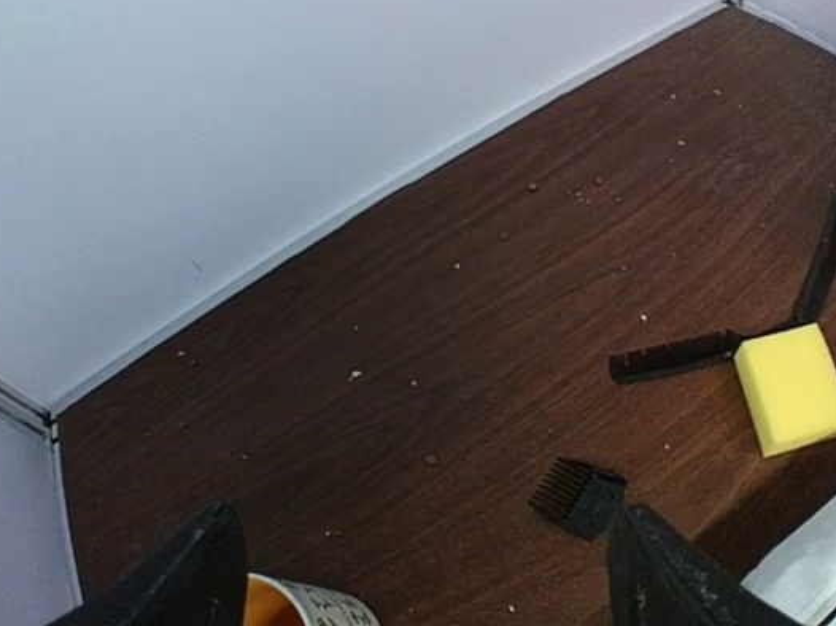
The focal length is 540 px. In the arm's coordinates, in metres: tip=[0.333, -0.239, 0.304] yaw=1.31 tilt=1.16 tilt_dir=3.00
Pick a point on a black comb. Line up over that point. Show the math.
Black comb: pixel (579, 498)
Going straight down, the gripper lands at: (543, 610)
Error right in the picture ≈ 0.032 m
Error up in the picture ≈ 0.078 m
Picture right, in the arm's axes = (cos(yaw), sin(yaw)) = (cos(1.31), sin(1.31)) = (0.258, 0.966)
Picture up, in the arm's axes = (-sin(yaw), cos(yaw)) = (-0.966, 0.258)
Move = error right × picture right + error up × picture up = 0.032 × (0.258, 0.966) + 0.078 × (-0.966, 0.258) = (-0.067, 0.051) m
Goal = tip + move = (0.333, -0.239) + (-0.067, 0.051) = (0.266, -0.188) m
Distance to move = √((-0.067)² + 0.051²) = 0.084 m
Lined up before moving (within 0.02 m)? 0.084 ≥ 0.02, so no
